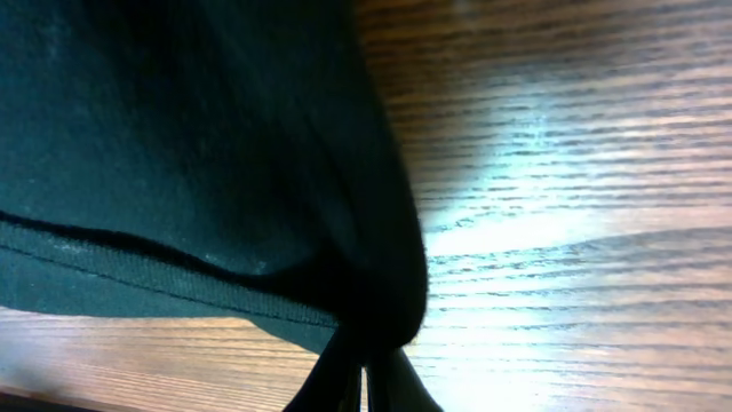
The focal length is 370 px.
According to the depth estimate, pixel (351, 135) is 9 cm from the camera.
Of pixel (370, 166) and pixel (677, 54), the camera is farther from pixel (370, 166).
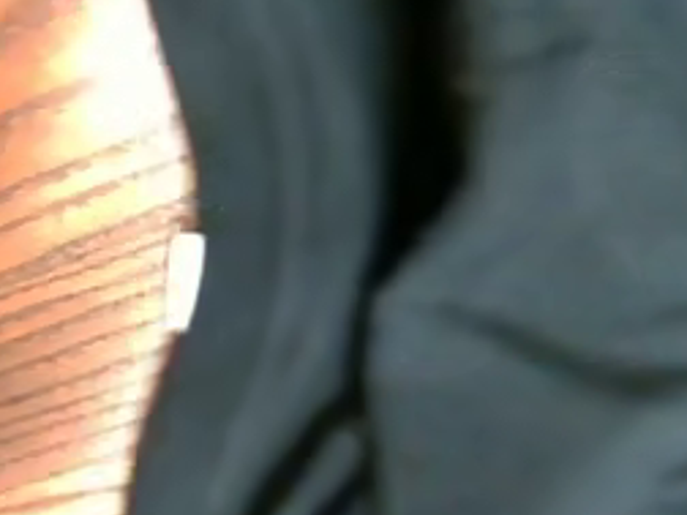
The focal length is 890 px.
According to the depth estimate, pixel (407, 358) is 24 cm from the camera.
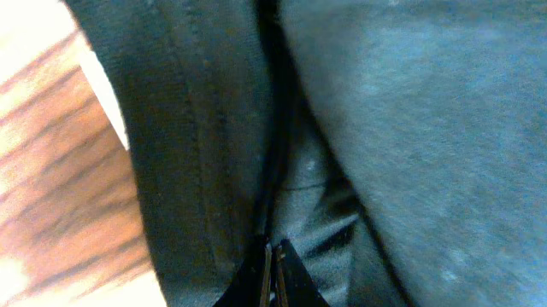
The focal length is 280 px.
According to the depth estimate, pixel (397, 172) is 10 cm from the camera.
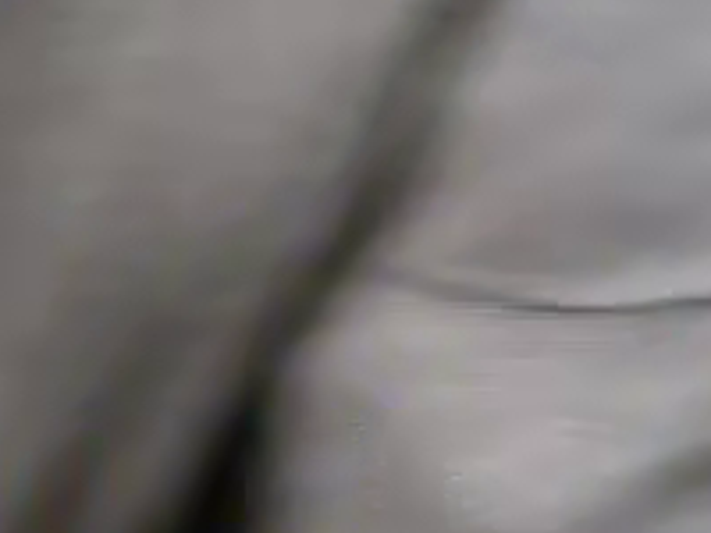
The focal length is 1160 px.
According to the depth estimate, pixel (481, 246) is 12 cm from the camera.
